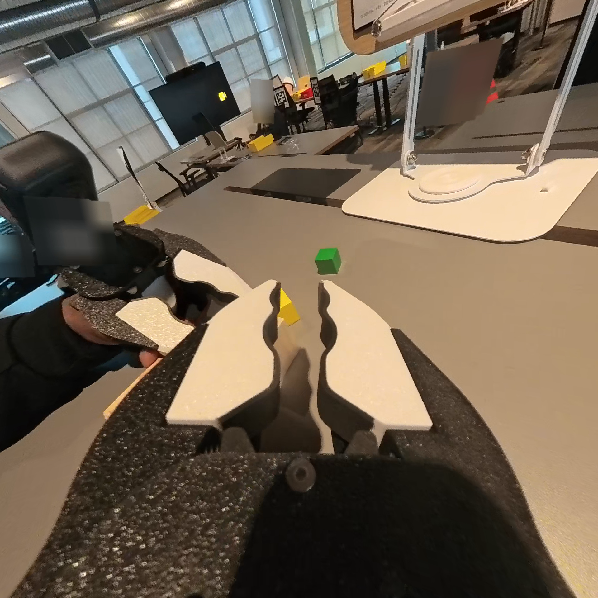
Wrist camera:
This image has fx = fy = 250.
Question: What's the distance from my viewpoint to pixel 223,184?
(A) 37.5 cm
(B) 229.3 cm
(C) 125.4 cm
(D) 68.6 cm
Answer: (D)

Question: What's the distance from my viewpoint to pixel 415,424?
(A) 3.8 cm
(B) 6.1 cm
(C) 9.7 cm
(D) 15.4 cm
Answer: (B)

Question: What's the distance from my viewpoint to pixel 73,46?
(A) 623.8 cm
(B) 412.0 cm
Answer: (B)

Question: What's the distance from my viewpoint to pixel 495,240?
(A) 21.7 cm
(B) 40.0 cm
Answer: (A)

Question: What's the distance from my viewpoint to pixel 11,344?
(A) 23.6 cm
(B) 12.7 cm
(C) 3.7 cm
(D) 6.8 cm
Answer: (A)

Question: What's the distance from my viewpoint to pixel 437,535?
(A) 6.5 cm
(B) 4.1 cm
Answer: (B)

